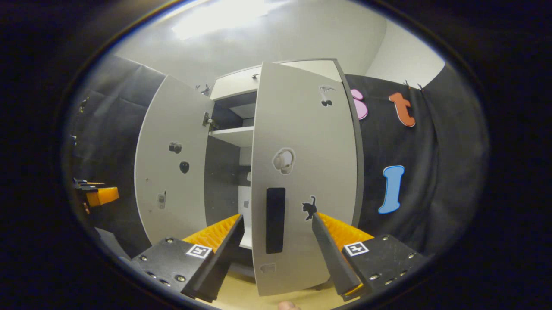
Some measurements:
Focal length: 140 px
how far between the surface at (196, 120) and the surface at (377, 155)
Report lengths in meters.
~0.805 meters.

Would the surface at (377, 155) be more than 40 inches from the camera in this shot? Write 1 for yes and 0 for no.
0

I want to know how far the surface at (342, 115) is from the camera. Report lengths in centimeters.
~30.4 centimeters.

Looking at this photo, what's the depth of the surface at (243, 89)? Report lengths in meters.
~0.415 meters.

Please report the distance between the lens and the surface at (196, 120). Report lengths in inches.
~14.3 inches.

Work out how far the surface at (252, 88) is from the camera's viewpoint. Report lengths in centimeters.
~40.8 centimeters.

